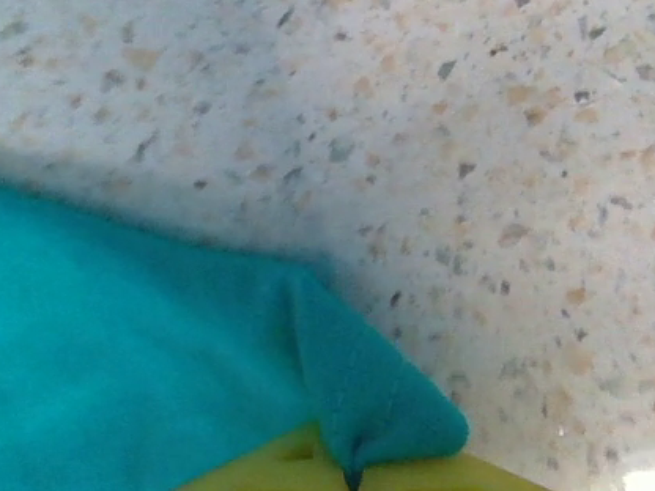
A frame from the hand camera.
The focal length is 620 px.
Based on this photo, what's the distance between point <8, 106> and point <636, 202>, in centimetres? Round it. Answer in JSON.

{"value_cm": 10}

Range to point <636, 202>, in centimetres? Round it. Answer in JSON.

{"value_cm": 9}

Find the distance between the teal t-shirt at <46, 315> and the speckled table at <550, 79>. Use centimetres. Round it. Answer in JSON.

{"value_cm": 9}

